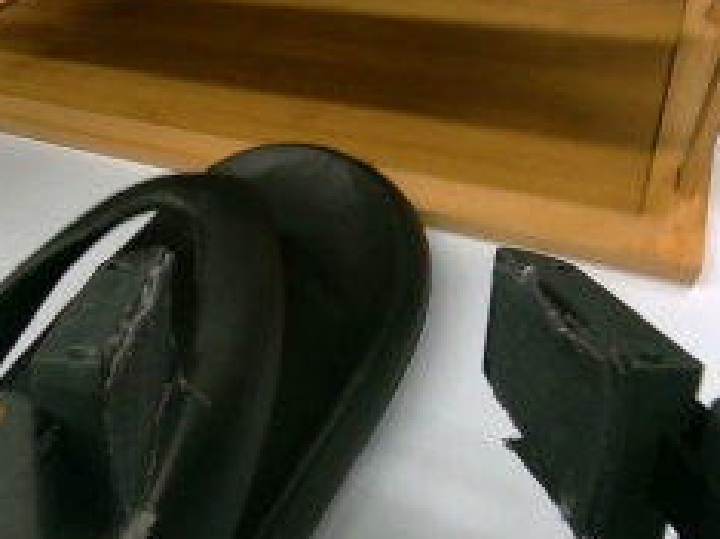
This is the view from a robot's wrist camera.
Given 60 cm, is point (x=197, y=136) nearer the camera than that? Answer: yes
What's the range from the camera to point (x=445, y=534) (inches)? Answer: 7.2 in
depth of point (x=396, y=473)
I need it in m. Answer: 0.196 m
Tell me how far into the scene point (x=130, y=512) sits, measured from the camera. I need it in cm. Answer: 7.5 cm
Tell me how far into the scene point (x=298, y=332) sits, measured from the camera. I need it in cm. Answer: 20.8 cm
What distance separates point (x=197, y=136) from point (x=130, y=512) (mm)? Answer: 252 mm
